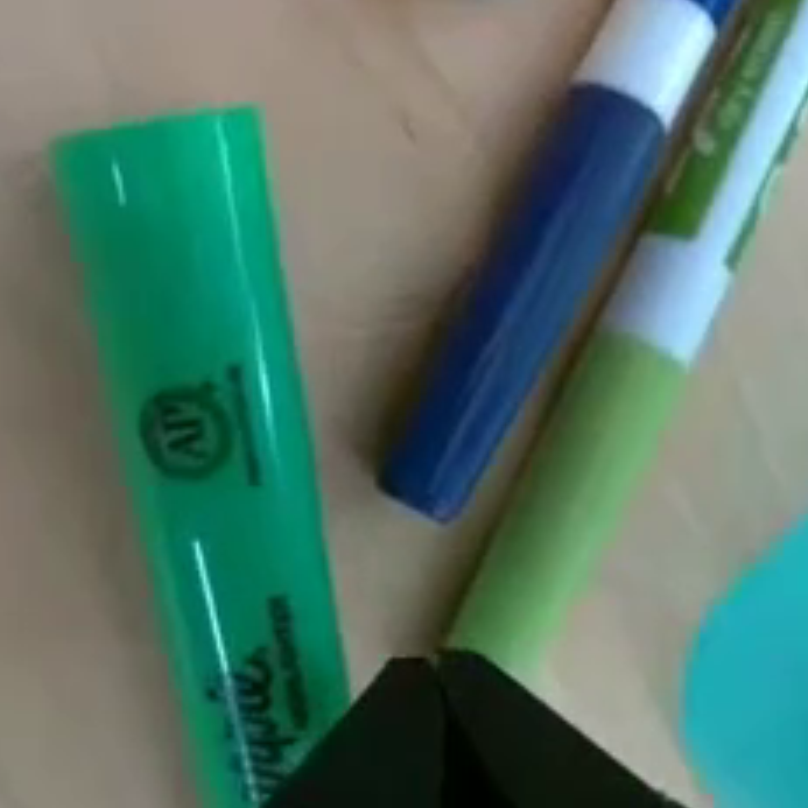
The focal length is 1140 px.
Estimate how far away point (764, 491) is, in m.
0.145
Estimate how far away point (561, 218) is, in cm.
11.5
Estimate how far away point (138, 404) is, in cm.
9.7
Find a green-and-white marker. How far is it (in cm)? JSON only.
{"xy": [613, 414], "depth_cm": 12.4}
